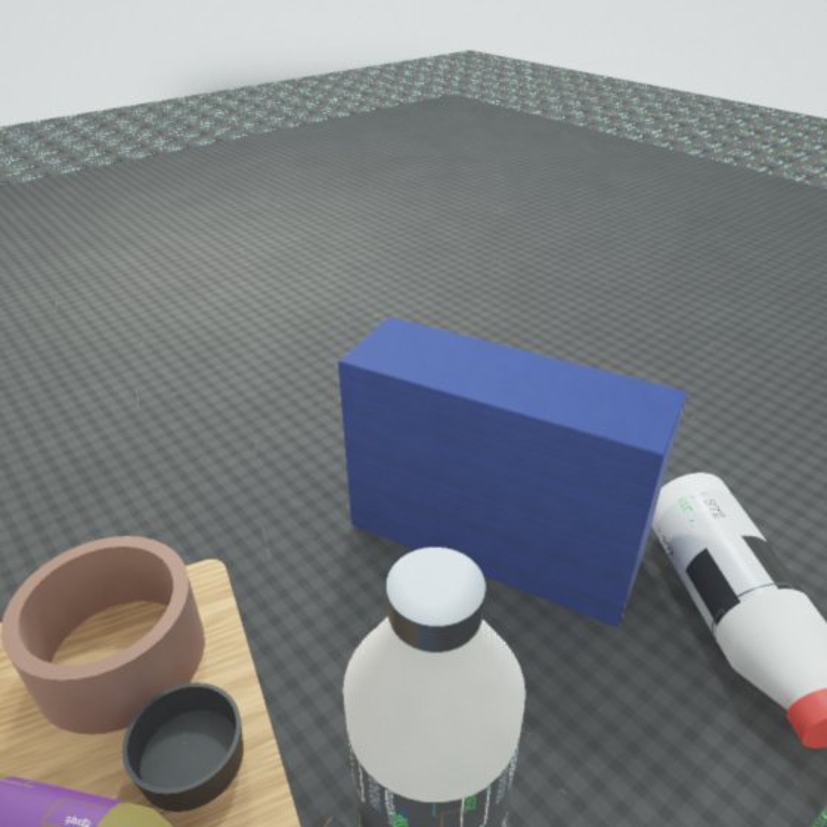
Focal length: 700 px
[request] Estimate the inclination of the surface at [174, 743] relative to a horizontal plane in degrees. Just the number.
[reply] 0
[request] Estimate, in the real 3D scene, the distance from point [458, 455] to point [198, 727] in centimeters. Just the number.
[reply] 19
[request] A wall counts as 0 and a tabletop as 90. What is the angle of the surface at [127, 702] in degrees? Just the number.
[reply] 0
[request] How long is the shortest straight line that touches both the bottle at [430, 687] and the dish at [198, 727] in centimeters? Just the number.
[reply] 6
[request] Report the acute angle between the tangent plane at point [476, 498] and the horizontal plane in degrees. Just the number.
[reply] 90
